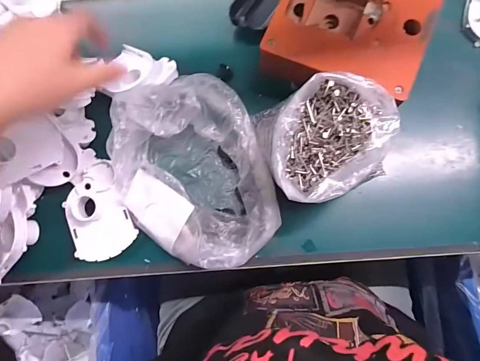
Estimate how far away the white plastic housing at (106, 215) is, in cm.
36.2
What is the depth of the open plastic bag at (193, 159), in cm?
35.6
